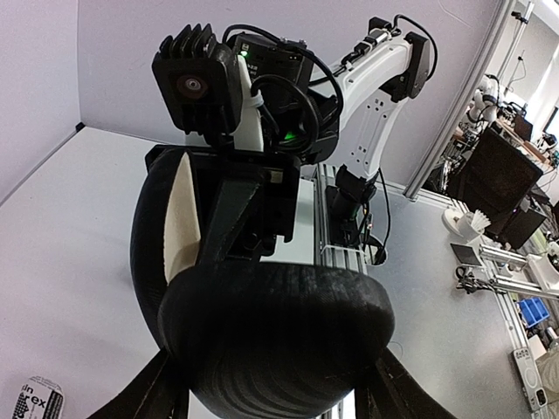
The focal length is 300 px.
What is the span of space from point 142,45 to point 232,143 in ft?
2.153

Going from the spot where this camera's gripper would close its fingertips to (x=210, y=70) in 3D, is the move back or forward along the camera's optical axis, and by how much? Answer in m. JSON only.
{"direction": "forward", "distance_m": 0.026}

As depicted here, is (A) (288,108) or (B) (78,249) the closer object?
(A) (288,108)

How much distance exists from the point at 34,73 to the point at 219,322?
2.581 feet

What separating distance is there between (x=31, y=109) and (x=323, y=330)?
0.809 meters

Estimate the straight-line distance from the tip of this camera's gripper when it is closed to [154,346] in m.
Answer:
0.382

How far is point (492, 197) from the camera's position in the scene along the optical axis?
1635 mm

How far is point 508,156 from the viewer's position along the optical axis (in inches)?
57.62

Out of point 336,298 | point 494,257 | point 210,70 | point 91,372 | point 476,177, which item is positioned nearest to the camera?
point 336,298

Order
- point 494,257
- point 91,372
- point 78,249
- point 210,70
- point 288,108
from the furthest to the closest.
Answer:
1. point 494,257
2. point 78,249
3. point 91,372
4. point 288,108
5. point 210,70

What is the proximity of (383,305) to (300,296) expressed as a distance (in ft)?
0.073

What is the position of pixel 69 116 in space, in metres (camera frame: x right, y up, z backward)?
(-0.599, 0.260, -0.717)

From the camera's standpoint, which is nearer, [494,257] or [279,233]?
[279,233]

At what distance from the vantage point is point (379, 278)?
0.593m

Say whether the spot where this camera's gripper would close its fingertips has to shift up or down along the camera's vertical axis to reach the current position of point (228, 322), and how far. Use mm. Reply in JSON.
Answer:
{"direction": "up", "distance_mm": 25}

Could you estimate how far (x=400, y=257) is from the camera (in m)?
0.657

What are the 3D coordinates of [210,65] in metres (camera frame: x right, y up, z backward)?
(-0.026, 0.060, -0.117)

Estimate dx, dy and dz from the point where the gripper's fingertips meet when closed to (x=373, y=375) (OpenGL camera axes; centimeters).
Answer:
(3.1, 0.1, 1.7)

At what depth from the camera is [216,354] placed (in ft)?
0.223

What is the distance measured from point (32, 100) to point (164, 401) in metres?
0.782

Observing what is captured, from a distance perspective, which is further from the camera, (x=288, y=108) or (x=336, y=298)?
(x=288, y=108)

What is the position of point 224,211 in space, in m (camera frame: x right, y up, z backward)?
(-0.024, -0.004, -0.151)

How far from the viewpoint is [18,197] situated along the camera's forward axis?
507 mm

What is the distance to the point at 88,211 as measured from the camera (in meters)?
0.544

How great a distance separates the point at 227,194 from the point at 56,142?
2.665 ft

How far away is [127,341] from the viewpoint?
383 millimetres

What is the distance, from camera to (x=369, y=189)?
1.956 ft
